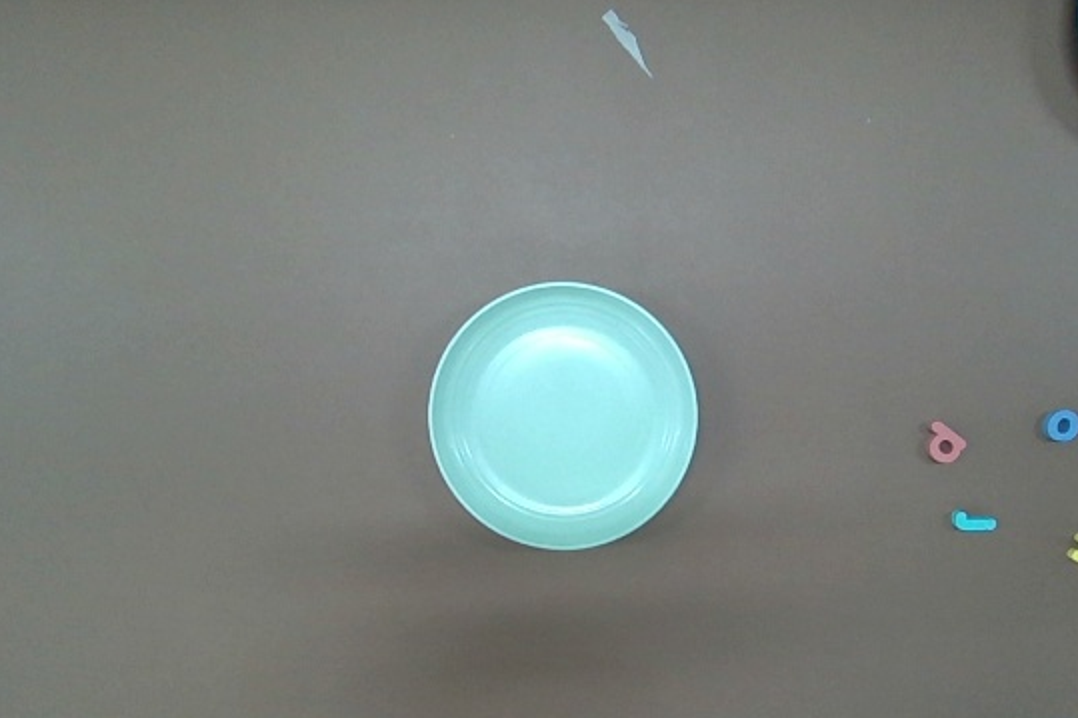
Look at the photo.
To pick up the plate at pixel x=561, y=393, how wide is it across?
19.7 cm.
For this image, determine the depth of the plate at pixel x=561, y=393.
58.7 cm.
